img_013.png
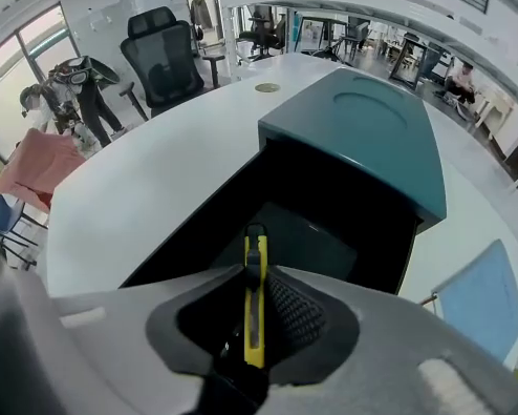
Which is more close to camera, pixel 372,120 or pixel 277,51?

Pixel 372,120.

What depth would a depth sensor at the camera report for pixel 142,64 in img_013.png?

683 millimetres.

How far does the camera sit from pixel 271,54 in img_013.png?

1589 millimetres.

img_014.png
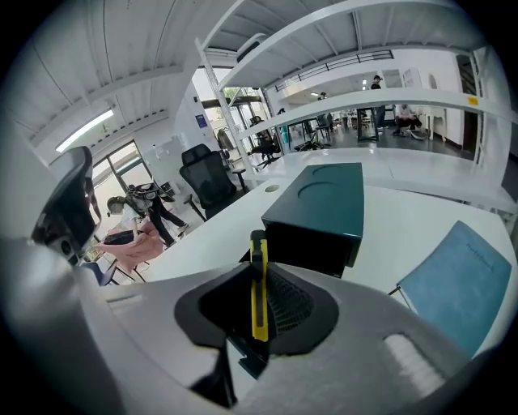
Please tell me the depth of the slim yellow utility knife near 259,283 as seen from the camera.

96 millimetres.

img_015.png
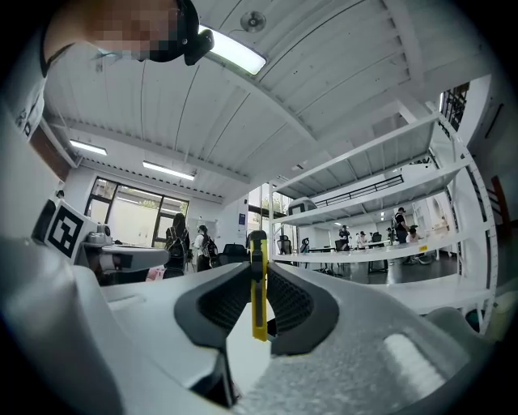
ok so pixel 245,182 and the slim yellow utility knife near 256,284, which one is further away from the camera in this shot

Pixel 245,182.

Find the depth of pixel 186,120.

1567 millimetres.

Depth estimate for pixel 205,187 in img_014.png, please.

1355 millimetres.

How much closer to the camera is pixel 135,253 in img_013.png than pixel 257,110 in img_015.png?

1258 millimetres.

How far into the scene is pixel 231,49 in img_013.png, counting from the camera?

552 millimetres.

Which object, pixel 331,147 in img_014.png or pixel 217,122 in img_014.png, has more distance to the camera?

Pixel 217,122 in img_014.png.

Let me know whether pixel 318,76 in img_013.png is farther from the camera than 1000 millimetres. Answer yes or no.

No.

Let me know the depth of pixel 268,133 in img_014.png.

2737 millimetres.

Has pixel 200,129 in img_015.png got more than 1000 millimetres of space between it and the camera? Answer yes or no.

Yes.

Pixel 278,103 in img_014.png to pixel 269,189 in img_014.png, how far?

6742 millimetres.

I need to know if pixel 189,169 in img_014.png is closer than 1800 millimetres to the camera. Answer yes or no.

Yes.

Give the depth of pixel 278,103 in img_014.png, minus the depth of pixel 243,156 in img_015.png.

2626 millimetres.

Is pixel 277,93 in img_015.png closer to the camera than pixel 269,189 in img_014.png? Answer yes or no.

No.

